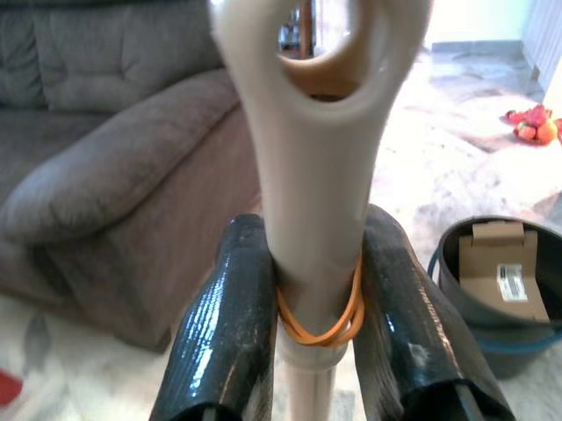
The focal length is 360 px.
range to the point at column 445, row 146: 163.5 centimeters
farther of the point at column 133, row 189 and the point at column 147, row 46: the point at column 147, row 46
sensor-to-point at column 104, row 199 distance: 62.0 centimeters
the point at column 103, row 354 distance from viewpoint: 94.6 centimeters
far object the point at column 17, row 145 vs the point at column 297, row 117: the point at column 17, row 145
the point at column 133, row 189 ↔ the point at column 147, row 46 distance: 52.5 centimeters
